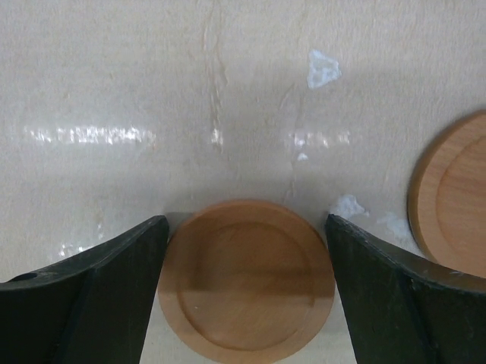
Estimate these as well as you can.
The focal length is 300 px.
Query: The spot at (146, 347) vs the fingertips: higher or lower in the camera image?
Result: lower
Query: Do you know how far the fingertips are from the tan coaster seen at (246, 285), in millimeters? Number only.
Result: 32
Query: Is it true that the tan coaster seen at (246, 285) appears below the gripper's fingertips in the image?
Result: yes
